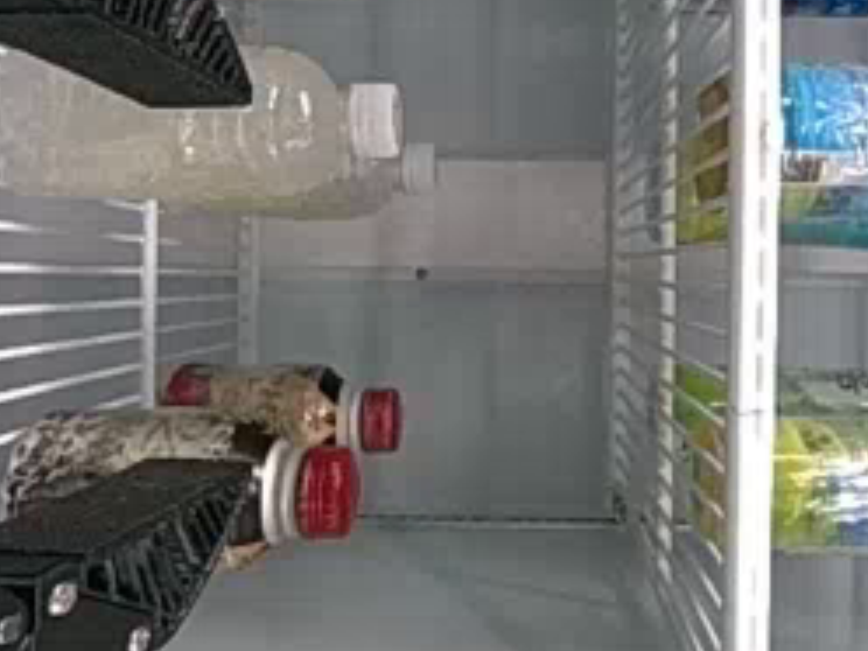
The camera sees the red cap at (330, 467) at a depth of 30.7 cm.
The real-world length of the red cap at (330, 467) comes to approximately 3.5 cm.
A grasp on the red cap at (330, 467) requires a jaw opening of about 2.4 cm.
